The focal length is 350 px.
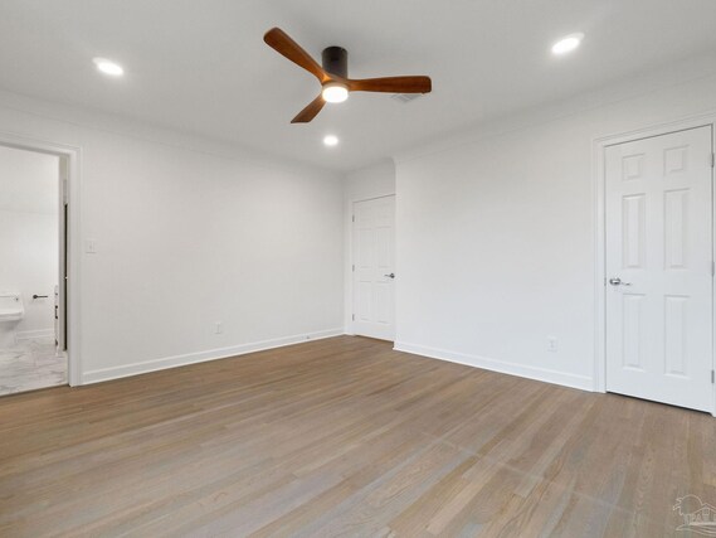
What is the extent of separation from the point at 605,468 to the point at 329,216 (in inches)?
170

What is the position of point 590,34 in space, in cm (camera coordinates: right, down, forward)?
(148, -150, 232)

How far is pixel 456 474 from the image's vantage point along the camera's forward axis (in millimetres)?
1870

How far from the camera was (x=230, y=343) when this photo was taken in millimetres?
4211

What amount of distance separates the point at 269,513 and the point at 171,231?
3116mm

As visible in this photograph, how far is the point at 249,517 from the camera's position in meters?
1.51

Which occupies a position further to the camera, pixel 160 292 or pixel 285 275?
pixel 285 275

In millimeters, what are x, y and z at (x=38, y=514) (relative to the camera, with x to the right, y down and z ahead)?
(-1412, 1082, 1476)

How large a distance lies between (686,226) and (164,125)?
4712 mm

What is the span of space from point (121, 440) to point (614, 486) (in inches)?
109

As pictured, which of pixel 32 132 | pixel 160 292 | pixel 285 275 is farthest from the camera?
pixel 285 275

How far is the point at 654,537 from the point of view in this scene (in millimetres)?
1470

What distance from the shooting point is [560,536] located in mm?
1466

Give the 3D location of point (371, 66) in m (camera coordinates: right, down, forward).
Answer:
(0.10, -1.50, 2.60)

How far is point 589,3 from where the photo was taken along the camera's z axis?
6.75ft

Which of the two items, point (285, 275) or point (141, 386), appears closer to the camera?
point (141, 386)

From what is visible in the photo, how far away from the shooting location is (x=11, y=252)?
511 centimetres

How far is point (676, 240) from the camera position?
2.78 m

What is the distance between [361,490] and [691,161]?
10.6ft

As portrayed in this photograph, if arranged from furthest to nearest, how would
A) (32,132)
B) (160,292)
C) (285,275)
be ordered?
(285,275), (160,292), (32,132)

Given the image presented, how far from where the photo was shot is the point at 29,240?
5.27m

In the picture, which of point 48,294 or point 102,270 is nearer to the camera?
point 102,270

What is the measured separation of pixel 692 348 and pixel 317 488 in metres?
2.89
